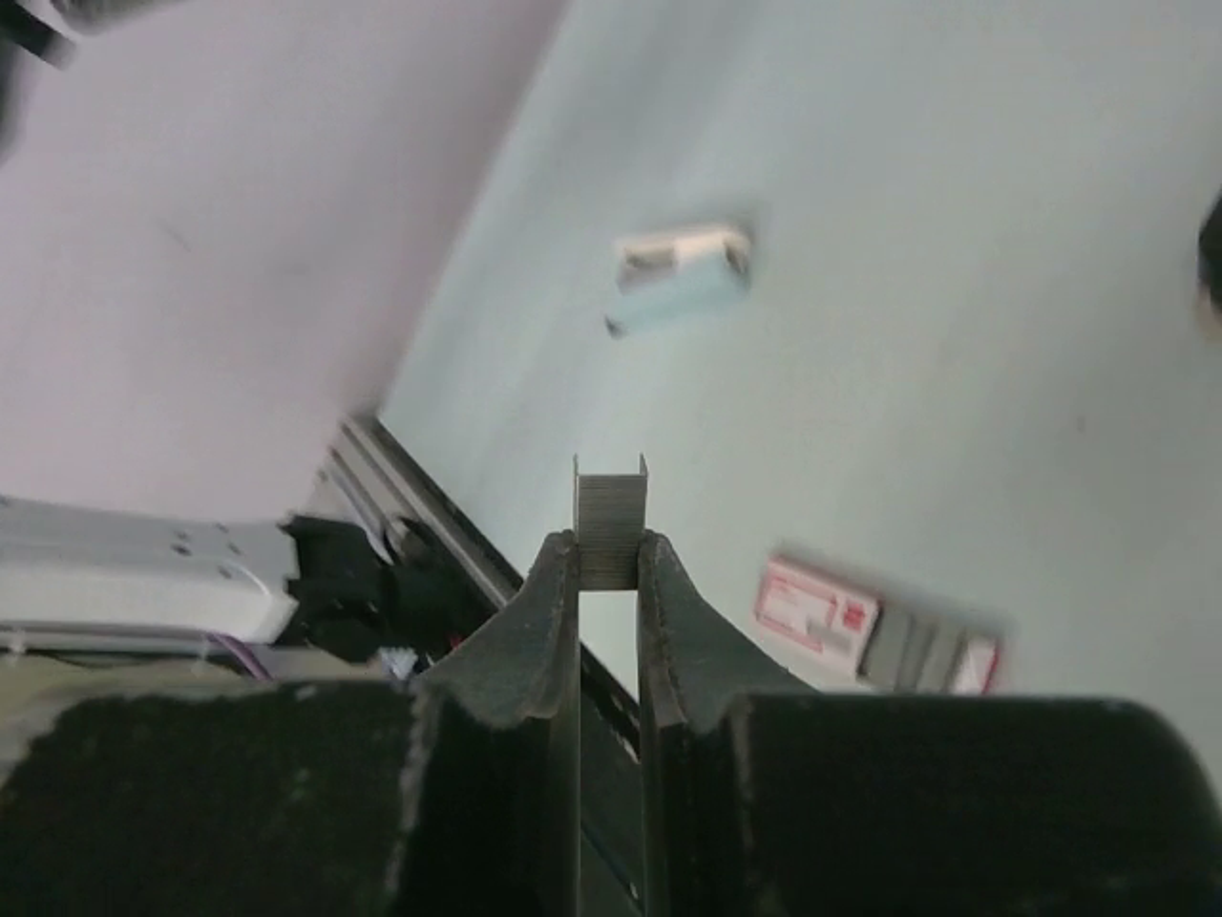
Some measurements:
(1) I'm curious how wide the red-and-white box at (804, 606) is. (Unit: cm) Number only.
Solution: 3.5
(2) What's the camera depth reading for the red-and-white box at (804, 606)? (Unit: cm) Number only.
Solution: 37.6
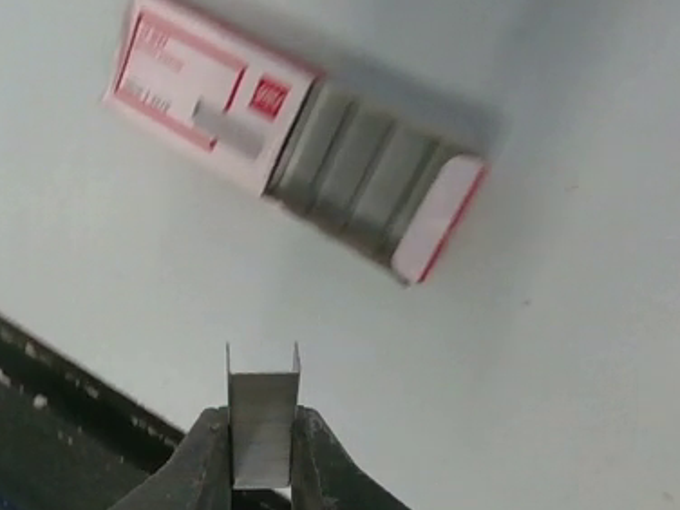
(3) What's the camera depth reading for the red-and-white box at (217, 94)? (Unit: cm) Number only.
Solution: 21.2
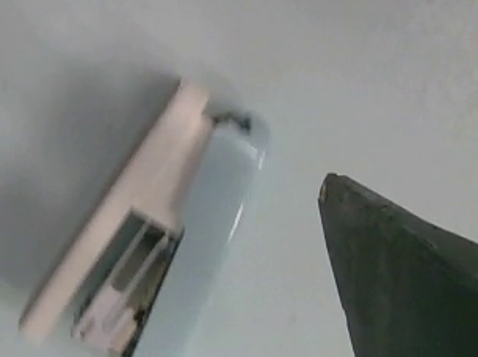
(4) What's the camera depth reading for the stapler at (137, 273)? (Unit: cm) Number only.
Solution: 21.9
